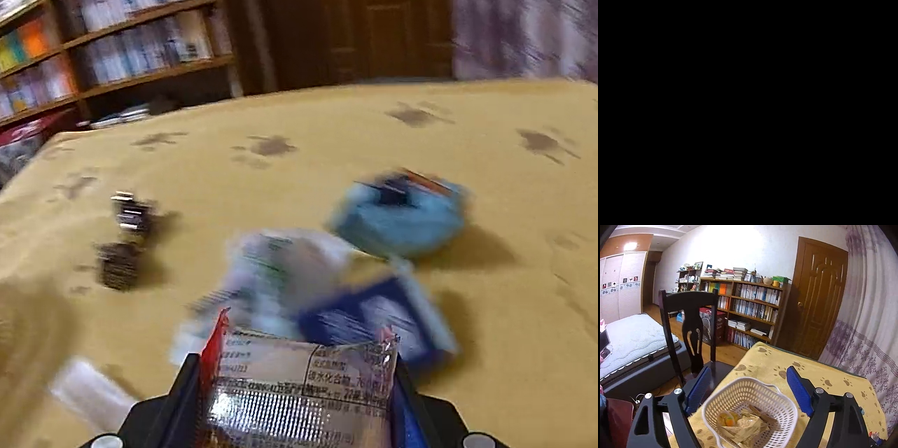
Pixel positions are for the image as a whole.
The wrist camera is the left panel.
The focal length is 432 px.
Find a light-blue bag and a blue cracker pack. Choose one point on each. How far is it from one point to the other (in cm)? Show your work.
Light-blue bag: pixel (398, 218), depth ≈ 24.1 cm
Blue cracker pack: pixel (381, 323), depth ≈ 20.4 cm
Gap in the image plane ≈ 5.7 cm
Depth gap = 24.1 - 20.4 = 3.7 cm
Straight-line distance = √(gap in the image plane² + depth gap²) = √(5.7² + 3.7²) = 6.8 cm
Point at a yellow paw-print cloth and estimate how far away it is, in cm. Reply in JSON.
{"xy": [577, 351], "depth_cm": 18.7}
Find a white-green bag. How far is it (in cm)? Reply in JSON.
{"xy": [283, 267], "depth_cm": 24.2}
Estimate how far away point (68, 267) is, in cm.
33.1
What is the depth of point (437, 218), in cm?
23.6
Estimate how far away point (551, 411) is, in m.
0.168
